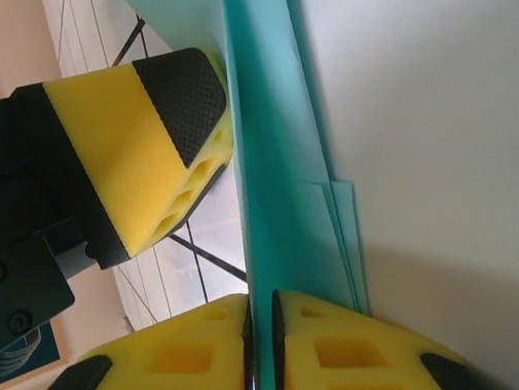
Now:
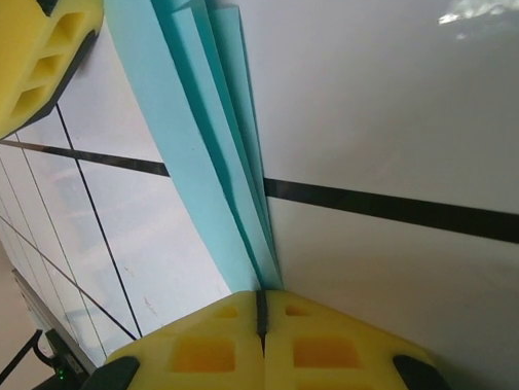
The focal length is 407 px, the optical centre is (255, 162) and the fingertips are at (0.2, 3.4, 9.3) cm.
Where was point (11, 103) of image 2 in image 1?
[152, 229]
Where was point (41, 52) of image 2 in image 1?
[179, 191]
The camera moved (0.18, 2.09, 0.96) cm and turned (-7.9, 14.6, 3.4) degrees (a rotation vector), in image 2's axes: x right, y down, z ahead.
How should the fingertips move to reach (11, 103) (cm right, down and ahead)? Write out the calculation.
Match in image 1: (152, 229)
Lens distortion: small
Corrected for the turn = (152, 229) rotated by (7.9, -14.6, -3.4) degrees = (37, 186)
Disparity in y = 186 − 103 = 83 px
Pixels from centre = 186 − 162 = 24 px
Depth = (focal length × move down − pixels from centre × move ahead) ÷ disparity = (407 × 2.09 − 24 × 0.96) ÷ 83 = (850.63 − 23.04) ÷ 83 = 827.59 ÷ 83 = 10.0 cm
Right of the camera = (x − centre x) × depth ÷ focal length = (11 − 255) × 10.0 ÷ 407 = -6.0 cm
Down from the camera = (y − centre y) × depth ÷ focal length = (103 − 162) × 10.0 ÷ 407 = -1.4 cm
From the fingertips = (right, down, depth) − fingertips = (-6.0, -1.4, 10.0) − (0.2, 3.4, 9.3) = (-6.2, -4.8, 0.7) cm
Is that point where the fingertips would close? no
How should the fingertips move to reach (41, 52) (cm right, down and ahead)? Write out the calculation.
Match in image 1: (179, 191)
Lens distortion: small
Corrected for the turn = (179, 191) rotated by (7.9, -14.6, -3.4) degrees = (64, 143)
Disparity in y = 143 − 52 = 91 px
Pixels from centre = 143 − 162 = -19 px
Depth = (focal length × move down − pixels from centre × move ahead) ÷ disparity = (407 × 2.09 − (-19) × 0.96) ÷ 91 = (850.63 − (-18.24)) ÷ 91 = 868.87 ÷ 91 = 9.5 cm
Right of the camera = (x − centre x) × depth ÷ focal length = (41 − 255) × 9.5 ÷ 407 = -5.0 cm
Down from the camera = (y − centre y) × depth ÷ focal length = (52 − 162) × 9.5 ÷ 407 = -2.6 cm
From the fingertips = (right, down, depth) − fingertips = (-5.0, -2.6, 9.5) − (0.2, 3.4, 9.3) = (-5.2, -6.0, 0.2) cm
Is that point where the fingertips would close? no
